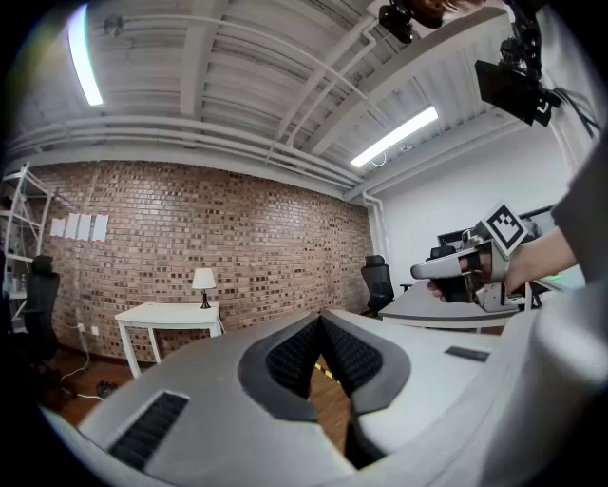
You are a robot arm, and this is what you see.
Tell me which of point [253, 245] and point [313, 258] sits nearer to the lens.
It looks like point [253, 245] is nearer.
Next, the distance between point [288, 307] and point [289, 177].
~1.84 meters
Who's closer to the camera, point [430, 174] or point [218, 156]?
Pretty sure it's point [218, 156].
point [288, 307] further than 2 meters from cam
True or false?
false
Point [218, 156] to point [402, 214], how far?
Looks like 3.12 meters.
